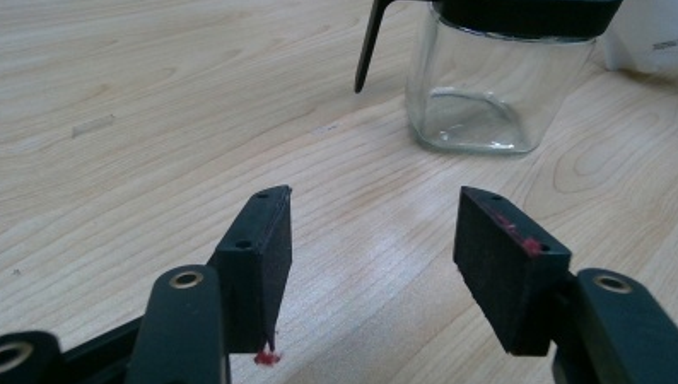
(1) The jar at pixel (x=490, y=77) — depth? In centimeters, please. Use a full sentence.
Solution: Seen from the camera, the jar at pixel (x=490, y=77) lies at a depth of 17.3 cm.
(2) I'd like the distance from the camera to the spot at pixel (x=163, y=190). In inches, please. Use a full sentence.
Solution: The distance from the camera to the spot at pixel (x=163, y=190) is 6.7 in.
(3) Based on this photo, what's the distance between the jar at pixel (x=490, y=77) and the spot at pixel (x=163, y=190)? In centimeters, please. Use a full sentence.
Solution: The actual distance between the jar at pixel (x=490, y=77) and the spot at pixel (x=163, y=190) is close to 16.1 cm.
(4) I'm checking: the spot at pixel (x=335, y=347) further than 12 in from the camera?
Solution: no
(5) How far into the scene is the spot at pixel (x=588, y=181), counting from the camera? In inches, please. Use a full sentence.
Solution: The spot at pixel (x=588, y=181) sits 7.6 in from the camera.
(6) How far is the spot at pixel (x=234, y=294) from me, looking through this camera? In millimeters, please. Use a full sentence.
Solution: Relative to the camera, the spot at pixel (x=234, y=294) sits at a depth of 73 mm.
